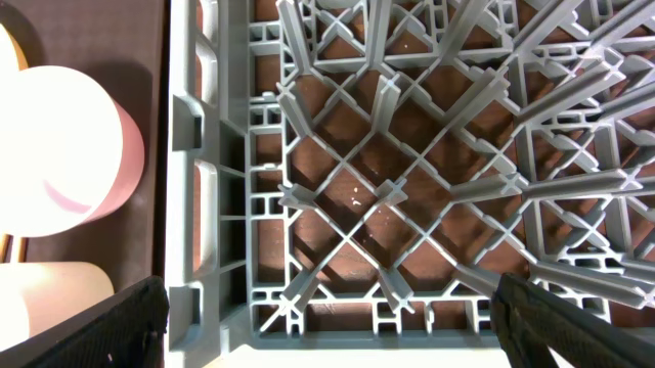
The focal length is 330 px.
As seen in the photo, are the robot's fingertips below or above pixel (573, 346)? Above
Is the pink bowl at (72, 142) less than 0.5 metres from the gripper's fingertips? Yep
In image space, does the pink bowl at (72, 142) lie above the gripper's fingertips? Yep
